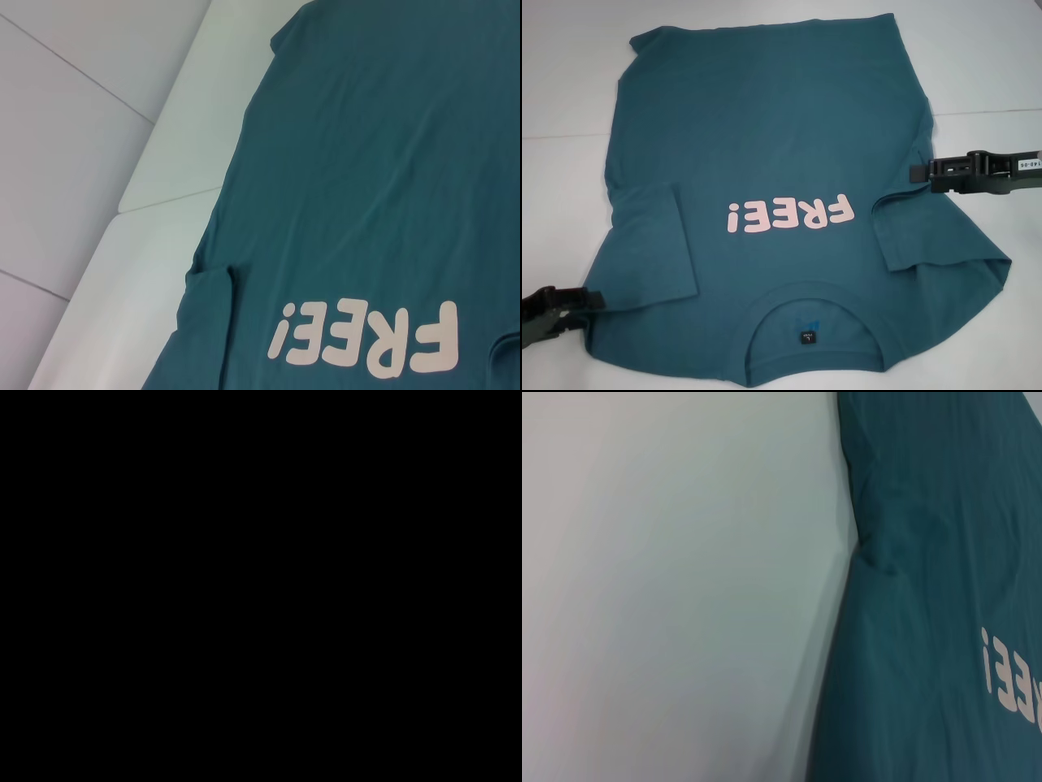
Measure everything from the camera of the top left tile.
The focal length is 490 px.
Question: From this vantage point, how far off is the spot at (94, 178) in centimeters?
Answer: 91.4 centimetres

Question: Is the spot at (383, 45) nearer the camera than the shirt located at (365, 163) is?
Answer: no

Question: For the log: distance between the shirt located at (365, 163) and the spot at (489, 288) in centimeters?
Answer: 18.3 centimetres

